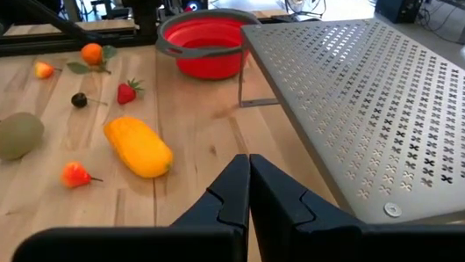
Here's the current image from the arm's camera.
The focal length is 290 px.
Should the hand be moved left or right to match up with the red toy strawberry at column 127, row 90? Left.
how far do I still have to push forward to be even with the red toy strawberry at column 127, row 90 Approximately 36.7 centimetres.
